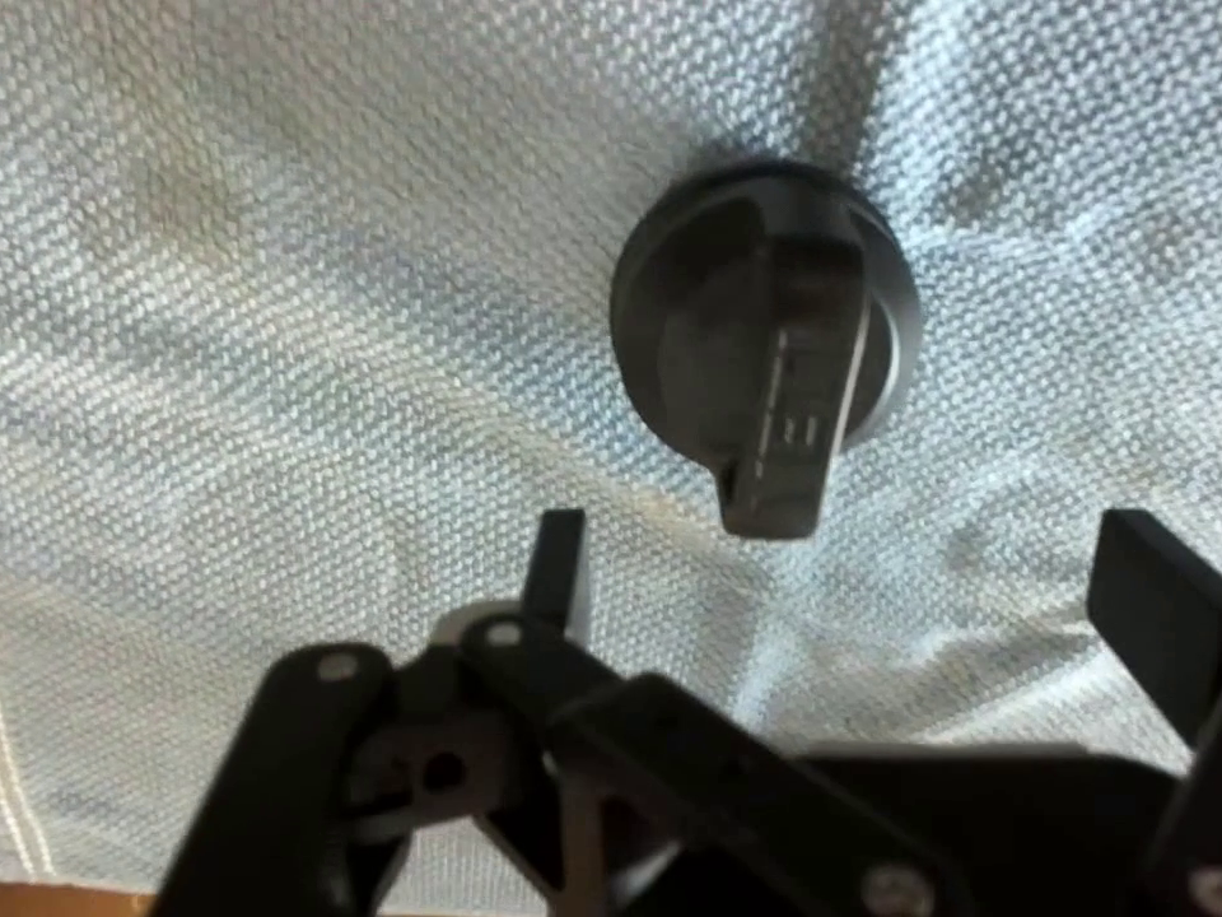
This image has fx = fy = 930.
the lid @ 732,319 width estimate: 0.073 m.
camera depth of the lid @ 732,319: 0.196 m.
